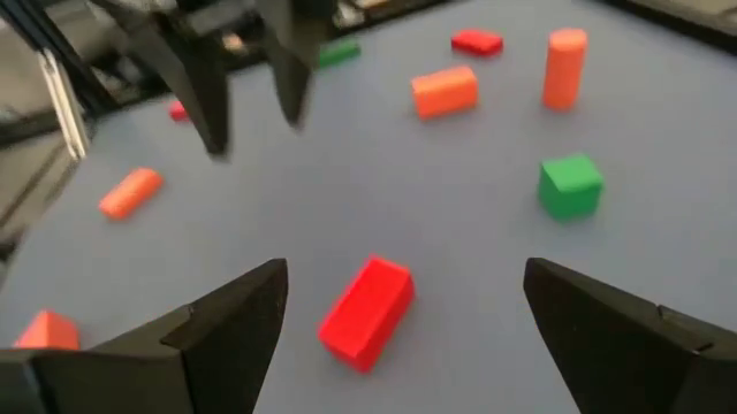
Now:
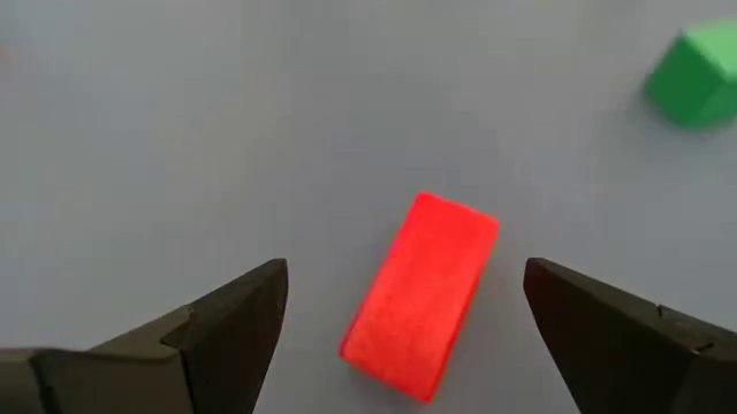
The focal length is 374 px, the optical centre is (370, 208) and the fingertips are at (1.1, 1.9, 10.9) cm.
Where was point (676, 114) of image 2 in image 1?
[551, 210]
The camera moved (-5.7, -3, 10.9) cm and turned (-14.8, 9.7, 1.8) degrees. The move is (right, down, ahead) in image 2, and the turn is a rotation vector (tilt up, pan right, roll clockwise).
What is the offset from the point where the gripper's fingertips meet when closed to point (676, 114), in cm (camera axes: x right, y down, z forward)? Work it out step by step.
Match in image 1: (551, 210)
Lens distortion: small
With the camera's turn undone = (551, 210) rotated by (14.8, -9.7, -1.8) degrees = (481, 110)
Parallax in x = 481 - 676 = -195 px
Pixels from centre = 481 - 370 = 111 px
Depth = (focal length * move right - pixels from centre * move ahead) / parallax = (374 * (-5.7) - 111 * 10.9) / (-195) = (-2131.8 - 1209.9) / (-195) = -3341.7 / (-195) = 17.1 cm
Right of the camera: about 14.2 cm
Down from the camera: about -4.4 cm
Offset = (right, down, depth) - fingertips = (14.2, -4.4, 17.1) - (1.1, 1.9, 10.9) = (13.1, -6.3, 6.2) cm
Between the fingers? no
